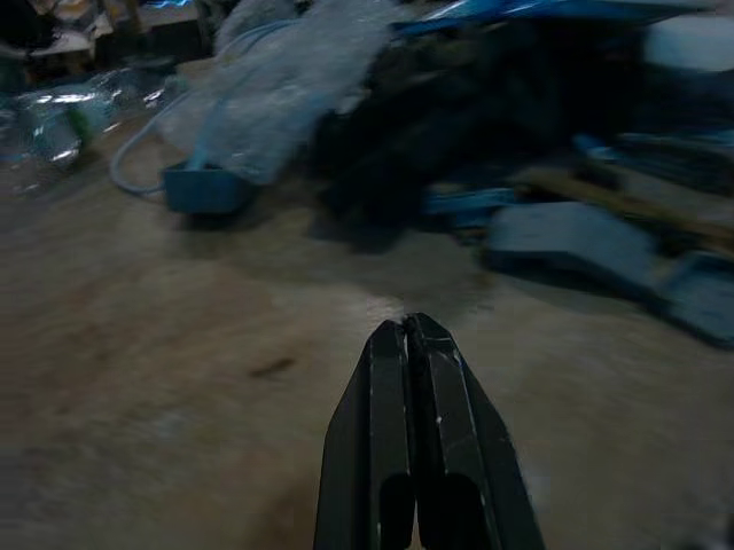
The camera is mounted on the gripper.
**Question:** Let me know the depth of the spot at <329, 243>. Report lengths in mm.
**Answer:** 296 mm

**Question:** Let me know the depth of the spot at <513, 86>. Report lengths in mm.
**Answer:** 294 mm

**Question:** Let me know the depth of the spot at <338, 62>. Report lengths in mm.
**Answer:** 310 mm

